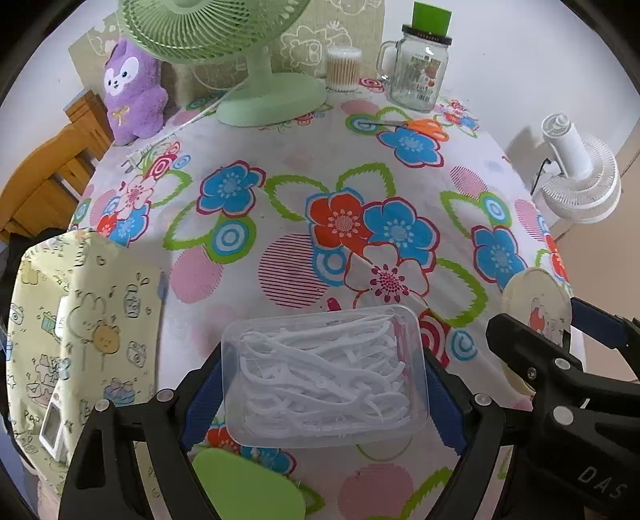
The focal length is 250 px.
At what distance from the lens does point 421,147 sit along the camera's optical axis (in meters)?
0.259

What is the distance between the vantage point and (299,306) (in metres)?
0.184

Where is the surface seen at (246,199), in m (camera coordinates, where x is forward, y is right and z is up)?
(0.225, -0.075, 0.079)

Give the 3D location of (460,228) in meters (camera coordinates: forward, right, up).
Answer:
(0.212, 0.136, 0.051)

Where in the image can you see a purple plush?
(132, 92)

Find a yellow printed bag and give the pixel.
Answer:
(80, 320)

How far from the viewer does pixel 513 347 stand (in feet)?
0.249

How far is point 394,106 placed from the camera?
0.990 ft

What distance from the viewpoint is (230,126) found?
282 mm

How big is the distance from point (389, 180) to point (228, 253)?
6.83 inches

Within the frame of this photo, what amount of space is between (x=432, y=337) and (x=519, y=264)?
138mm

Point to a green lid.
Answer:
[431, 19]

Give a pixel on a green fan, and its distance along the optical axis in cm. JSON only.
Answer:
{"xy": [264, 96], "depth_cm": 27.8}

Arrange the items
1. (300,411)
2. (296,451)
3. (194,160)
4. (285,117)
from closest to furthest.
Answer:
(300,411), (296,451), (194,160), (285,117)

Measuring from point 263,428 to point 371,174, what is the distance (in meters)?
0.239

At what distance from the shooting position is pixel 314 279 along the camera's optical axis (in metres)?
0.193

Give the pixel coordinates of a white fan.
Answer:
(576, 176)

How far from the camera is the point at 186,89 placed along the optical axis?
31.6 centimetres

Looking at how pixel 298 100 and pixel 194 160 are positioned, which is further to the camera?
pixel 298 100

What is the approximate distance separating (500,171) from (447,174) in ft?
0.350

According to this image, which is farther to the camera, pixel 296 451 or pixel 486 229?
pixel 486 229

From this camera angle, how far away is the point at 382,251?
0.202 metres

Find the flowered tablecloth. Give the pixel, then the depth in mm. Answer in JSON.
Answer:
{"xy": [280, 192], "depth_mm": 227}
